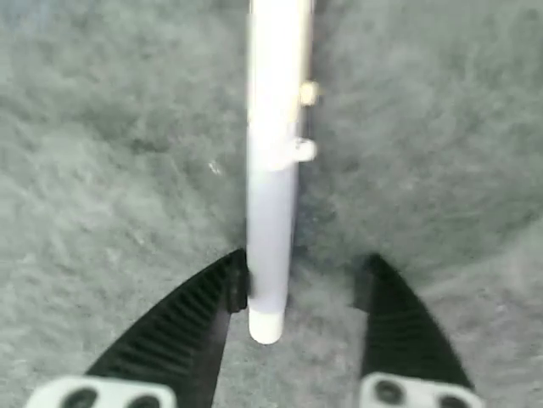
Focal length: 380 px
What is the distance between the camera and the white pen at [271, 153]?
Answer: Approx. 9.4 cm
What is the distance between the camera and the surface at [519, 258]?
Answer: Approx. 11.2 cm
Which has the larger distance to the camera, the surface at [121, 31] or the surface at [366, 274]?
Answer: The surface at [366, 274]
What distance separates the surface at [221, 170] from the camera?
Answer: Approx. 10.3 cm
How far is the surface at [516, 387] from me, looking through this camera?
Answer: Approx. 13.8 cm
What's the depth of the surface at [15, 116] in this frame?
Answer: Approx. 9.9 cm
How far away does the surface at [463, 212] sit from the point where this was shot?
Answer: Approx. 10.5 cm
